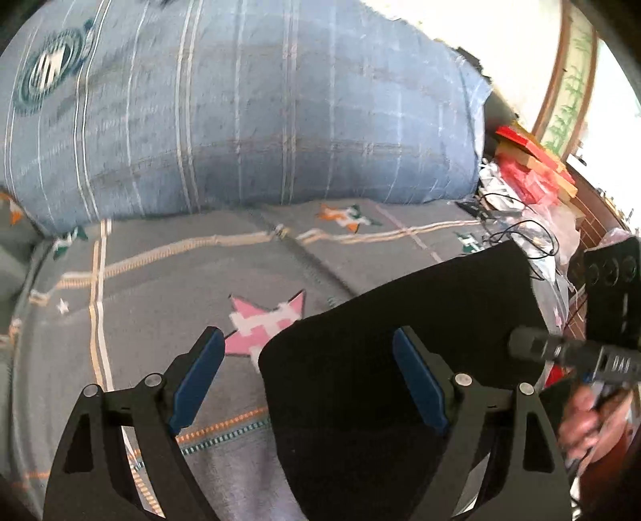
Q1. Is the spot at (329, 265) at less than 40 centimetres from the camera?
A1. yes

Q2. How far into the scene is the spot at (366, 196), counting from the camera?
A2. ~47.8 centimetres

Q3. which one closer to camera, the spot at (346, 370) or the spot at (339, 290)?
A3. the spot at (346, 370)

Q4. Could you work out the distance between the spot at (134, 134) and the spot at (353, 248)?
A4. ~33.7 centimetres

